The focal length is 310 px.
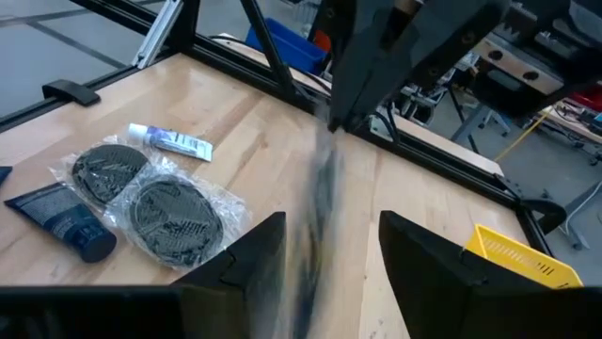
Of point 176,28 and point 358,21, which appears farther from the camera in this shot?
point 176,28

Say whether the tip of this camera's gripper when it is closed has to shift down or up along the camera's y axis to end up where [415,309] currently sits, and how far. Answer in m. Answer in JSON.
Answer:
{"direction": "down", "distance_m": 0.018}

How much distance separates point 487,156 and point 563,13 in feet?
10.81

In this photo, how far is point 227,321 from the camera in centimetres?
4.8

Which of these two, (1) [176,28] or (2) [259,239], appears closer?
(2) [259,239]

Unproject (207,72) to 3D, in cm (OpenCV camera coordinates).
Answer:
(-17.6, -18.1, 55.9)

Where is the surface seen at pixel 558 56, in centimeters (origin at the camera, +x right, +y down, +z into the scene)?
(11.6, -5.2, 13.6)

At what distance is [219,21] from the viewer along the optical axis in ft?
9.45

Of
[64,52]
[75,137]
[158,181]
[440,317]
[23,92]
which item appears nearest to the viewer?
[440,317]

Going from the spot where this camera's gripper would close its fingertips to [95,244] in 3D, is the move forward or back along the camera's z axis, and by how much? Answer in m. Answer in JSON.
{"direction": "forward", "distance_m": 0.137}

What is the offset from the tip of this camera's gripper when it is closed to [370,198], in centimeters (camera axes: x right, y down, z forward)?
(9.1, 2.2, 35.1)

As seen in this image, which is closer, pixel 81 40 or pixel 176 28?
pixel 176 28

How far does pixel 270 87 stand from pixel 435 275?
1.776 ft

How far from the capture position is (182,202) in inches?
12.00

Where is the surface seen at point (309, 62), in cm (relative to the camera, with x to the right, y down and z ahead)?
(5.0, -74.8, 209.1)

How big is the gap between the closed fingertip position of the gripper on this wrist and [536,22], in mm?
126

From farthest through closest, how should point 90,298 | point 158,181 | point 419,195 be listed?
1. point 419,195
2. point 158,181
3. point 90,298

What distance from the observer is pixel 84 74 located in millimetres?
1693

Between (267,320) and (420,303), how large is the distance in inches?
1.53

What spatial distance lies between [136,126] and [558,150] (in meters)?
5.00

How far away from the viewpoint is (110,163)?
32.0cm

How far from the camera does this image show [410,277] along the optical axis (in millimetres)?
81

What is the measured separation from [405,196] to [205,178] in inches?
12.40

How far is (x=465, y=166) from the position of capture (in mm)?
618

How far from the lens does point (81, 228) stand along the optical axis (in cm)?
24.8

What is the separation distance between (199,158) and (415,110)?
6.643 ft

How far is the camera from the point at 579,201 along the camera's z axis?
243.4 centimetres
